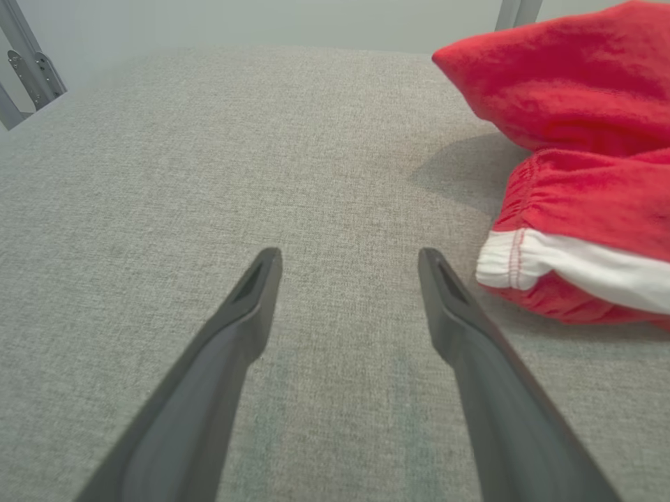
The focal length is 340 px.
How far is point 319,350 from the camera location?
14.2 cm

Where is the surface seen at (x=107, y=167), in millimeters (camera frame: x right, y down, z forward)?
(-147, -54, 216)

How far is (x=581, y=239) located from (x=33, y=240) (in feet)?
0.838

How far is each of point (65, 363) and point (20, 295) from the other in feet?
0.158

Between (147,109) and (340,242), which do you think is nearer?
(340,242)

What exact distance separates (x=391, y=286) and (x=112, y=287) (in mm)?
131

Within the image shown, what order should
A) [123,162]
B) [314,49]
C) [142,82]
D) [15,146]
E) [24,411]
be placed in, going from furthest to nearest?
[314,49] > [142,82] > [15,146] > [123,162] > [24,411]

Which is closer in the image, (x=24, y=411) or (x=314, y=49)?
(x=24, y=411)

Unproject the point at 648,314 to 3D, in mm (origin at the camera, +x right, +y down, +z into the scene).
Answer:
(120, 24, 125)

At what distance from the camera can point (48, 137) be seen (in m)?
0.251

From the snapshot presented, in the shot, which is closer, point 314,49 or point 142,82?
point 142,82

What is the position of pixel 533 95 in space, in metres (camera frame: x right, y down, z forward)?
(0.085, -0.067, 0.140)

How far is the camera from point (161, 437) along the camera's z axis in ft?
0.188

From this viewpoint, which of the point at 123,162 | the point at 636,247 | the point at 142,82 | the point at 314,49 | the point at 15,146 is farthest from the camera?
the point at 314,49

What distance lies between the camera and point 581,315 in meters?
0.128

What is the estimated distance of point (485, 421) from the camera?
0.214 feet

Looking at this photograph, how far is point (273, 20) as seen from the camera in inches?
24.60

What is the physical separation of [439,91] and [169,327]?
0.847ft

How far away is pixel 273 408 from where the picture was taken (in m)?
0.131

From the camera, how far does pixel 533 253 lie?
0.118 meters

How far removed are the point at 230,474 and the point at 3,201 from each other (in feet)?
0.707

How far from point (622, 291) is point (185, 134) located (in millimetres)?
256

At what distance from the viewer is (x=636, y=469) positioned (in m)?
0.115
